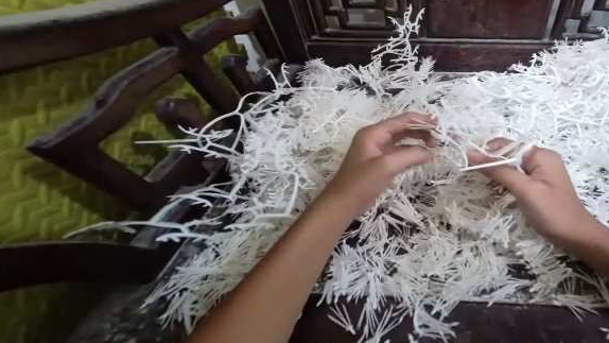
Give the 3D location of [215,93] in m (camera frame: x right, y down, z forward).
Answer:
(-0.091, -0.113, 0.399)

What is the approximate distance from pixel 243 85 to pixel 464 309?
385mm

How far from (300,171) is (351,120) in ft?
0.31

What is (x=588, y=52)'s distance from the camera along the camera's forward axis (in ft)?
1.01

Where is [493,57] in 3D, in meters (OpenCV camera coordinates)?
(0.280, -0.235, 0.437)

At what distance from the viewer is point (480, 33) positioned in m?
0.41

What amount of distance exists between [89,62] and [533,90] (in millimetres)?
490

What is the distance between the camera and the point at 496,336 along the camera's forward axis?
24.3 centimetres

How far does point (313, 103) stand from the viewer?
1.268ft

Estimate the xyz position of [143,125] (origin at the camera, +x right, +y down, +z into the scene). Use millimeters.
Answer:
(-193, -84, 519)

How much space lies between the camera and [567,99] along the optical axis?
320 millimetres

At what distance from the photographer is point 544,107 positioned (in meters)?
0.33

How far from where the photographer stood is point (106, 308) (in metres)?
0.37

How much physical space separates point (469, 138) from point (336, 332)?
0.22m

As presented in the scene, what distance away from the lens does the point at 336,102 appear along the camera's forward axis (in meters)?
0.40

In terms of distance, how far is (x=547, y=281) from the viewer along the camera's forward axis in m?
0.24

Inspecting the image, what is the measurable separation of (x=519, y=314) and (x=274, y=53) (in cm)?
49.8

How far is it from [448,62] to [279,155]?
35.1cm
